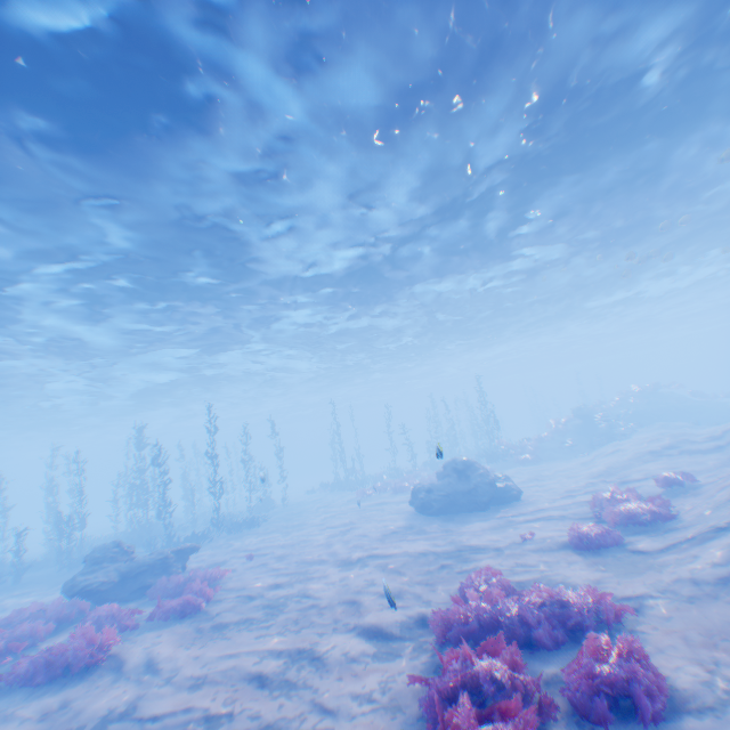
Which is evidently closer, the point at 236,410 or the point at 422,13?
the point at 422,13

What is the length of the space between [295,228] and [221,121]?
17.6 feet

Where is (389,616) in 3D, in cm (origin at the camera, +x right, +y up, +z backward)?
(53, -539, -782)

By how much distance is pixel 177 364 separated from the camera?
97.1 ft

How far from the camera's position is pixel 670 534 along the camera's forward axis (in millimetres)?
8891

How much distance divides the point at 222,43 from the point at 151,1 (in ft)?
4.59

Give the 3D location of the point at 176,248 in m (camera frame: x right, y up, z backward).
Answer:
(-7.67, 4.75, -14.84)

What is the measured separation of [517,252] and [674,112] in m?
8.94

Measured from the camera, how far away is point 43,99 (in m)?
8.52

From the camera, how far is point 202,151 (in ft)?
34.9

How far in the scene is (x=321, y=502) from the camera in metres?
28.5

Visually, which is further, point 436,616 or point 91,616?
point 91,616

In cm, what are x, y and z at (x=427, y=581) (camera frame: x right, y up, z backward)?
(159, -552, -932)

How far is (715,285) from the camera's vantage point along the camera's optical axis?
120ft

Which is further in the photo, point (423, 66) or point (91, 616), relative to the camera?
point (91, 616)

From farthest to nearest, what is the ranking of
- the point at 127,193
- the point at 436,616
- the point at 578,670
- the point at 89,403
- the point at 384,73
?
the point at 89,403 > the point at 127,193 > the point at 384,73 > the point at 436,616 > the point at 578,670

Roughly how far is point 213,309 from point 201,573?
13.6 m

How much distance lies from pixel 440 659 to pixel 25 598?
63.3 feet

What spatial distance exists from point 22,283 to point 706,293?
2228 inches

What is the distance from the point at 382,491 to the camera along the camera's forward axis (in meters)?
27.2

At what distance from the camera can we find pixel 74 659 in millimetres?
7934

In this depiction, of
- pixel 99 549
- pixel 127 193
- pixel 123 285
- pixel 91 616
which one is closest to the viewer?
pixel 91 616

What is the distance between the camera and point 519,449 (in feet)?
97.9
